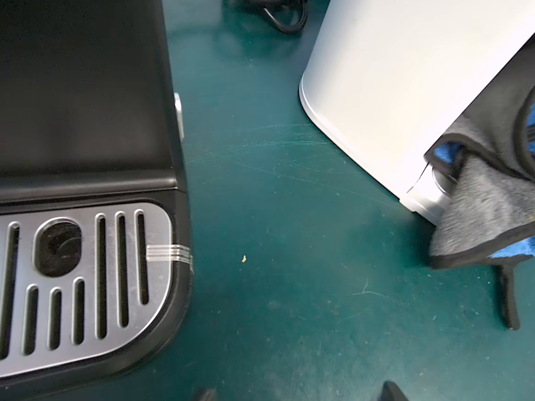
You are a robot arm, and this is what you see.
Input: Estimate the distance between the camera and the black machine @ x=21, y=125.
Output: 12.7 cm
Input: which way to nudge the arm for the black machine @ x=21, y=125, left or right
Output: left
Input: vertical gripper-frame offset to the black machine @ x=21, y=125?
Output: 5.6 cm up
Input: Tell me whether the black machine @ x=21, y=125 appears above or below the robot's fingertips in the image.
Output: above
